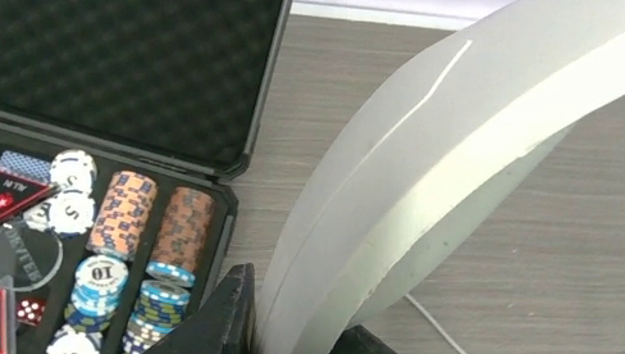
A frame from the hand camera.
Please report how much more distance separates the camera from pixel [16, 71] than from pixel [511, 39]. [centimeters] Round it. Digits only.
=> 39
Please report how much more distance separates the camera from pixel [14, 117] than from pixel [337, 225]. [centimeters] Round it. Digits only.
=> 38
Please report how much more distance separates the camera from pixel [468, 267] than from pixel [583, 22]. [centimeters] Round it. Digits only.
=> 47
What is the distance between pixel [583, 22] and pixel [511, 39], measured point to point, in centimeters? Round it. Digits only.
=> 1
